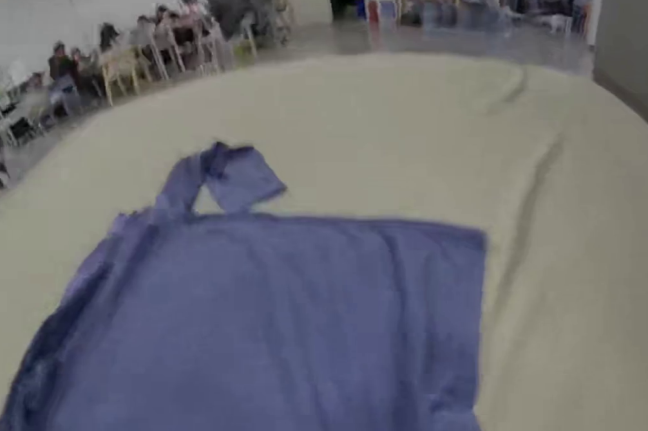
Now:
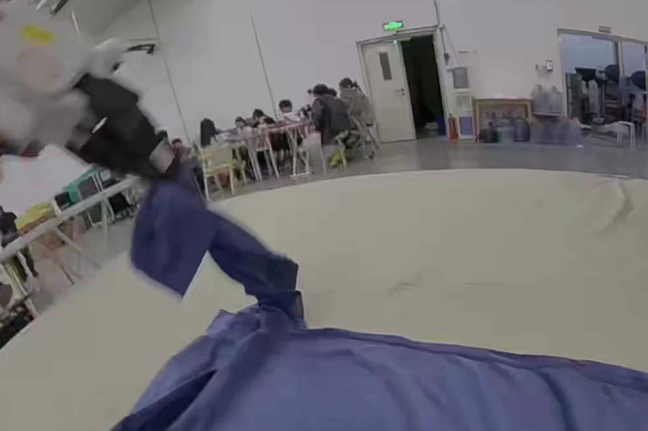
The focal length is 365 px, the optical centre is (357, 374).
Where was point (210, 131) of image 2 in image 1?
[111, 35]
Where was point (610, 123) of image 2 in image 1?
[547, 16]
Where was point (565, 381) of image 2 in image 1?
[401, 237]
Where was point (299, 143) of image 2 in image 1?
[205, 35]
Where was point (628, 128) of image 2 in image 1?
[565, 22]
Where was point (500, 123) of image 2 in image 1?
[425, 7]
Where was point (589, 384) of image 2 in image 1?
[422, 239]
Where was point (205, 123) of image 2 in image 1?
[105, 28]
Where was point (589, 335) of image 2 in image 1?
[436, 202]
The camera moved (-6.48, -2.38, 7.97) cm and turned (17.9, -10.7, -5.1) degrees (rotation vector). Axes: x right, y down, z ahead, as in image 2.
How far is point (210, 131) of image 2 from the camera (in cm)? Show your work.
In image 1: (111, 35)
Lens distortion: too large to triangulate
Depth by eye ≈ 416.8 cm
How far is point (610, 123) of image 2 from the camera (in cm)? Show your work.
In image 1: (547, 16)
Lens distortion: too large to triangulate
Depth by eye ≈ 446.0 cm
